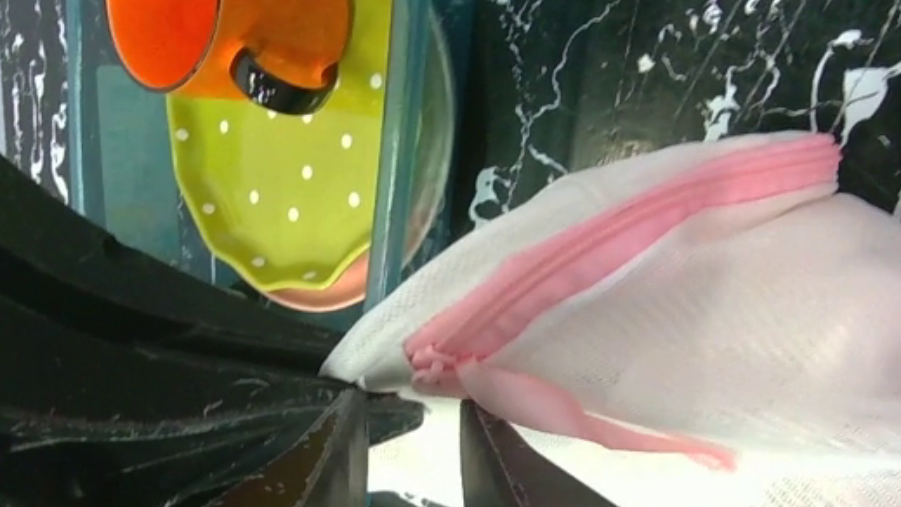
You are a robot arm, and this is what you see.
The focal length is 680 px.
In the camera image, which side of the gripper is the yellow-green plate seen at 278,188 on: left or right? -> left
Would 5.4 inches of travel straight ahead put the fingertips further forward than the yellow-green plate seen at 278,188? -> no
If the gripper moved straight forward, would it pass the orange mug at a distance of at most 2 inches? -> no
If someone slid the yellow-green plate seen at 278,188 over to the orange mug, would it travel up or down in the frame? -> up
